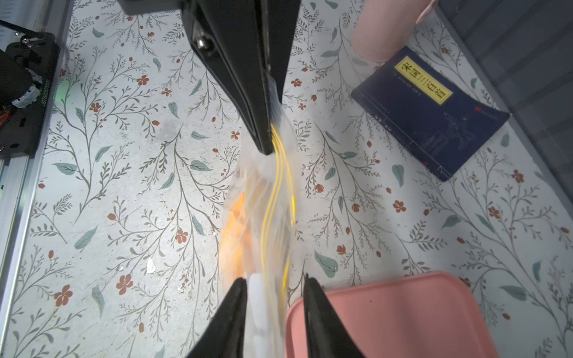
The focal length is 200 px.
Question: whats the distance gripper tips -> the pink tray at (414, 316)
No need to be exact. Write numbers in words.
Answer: two hundred twenty-two millimetres

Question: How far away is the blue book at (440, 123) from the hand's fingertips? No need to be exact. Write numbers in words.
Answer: three hundred thirty-five millimetres

